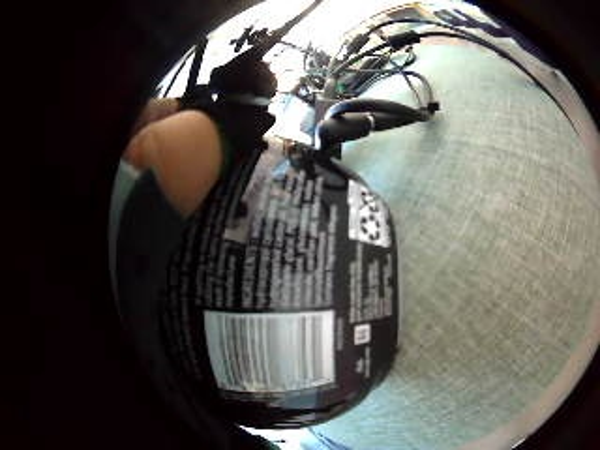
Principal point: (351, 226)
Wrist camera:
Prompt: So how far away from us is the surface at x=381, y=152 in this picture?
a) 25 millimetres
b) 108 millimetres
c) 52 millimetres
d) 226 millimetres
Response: b

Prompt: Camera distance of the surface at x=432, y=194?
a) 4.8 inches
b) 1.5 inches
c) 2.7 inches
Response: c

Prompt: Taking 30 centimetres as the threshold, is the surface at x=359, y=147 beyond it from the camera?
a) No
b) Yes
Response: a

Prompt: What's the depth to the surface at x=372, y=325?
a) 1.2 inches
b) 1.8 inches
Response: b

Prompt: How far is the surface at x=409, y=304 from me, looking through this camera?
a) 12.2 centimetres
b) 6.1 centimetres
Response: b

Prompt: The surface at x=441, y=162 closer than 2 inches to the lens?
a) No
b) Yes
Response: a

